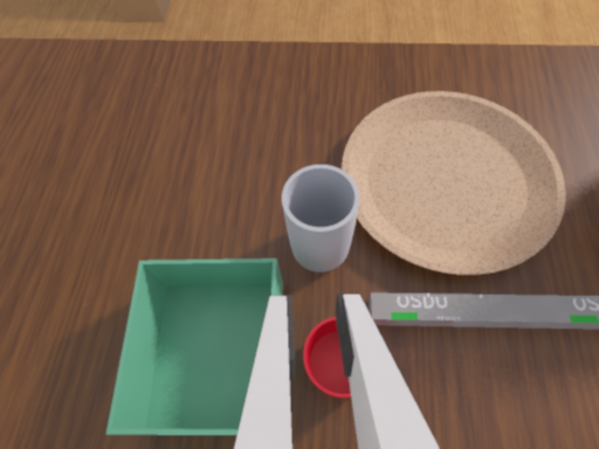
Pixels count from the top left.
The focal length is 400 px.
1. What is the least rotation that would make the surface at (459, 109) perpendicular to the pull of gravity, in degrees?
34
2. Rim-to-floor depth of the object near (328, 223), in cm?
5.5
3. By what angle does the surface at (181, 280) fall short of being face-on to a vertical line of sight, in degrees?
90
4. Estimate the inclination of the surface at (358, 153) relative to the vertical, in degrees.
54
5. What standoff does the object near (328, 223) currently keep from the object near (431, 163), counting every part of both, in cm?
0.7
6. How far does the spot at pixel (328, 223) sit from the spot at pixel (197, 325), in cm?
10.0
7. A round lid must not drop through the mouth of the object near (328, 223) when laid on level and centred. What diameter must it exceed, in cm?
3.4
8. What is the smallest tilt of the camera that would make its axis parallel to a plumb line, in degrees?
27
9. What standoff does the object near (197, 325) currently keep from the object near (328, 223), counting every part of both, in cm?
1.5
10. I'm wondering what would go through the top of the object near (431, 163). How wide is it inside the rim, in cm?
13.0
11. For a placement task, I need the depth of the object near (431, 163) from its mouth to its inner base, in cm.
1.0
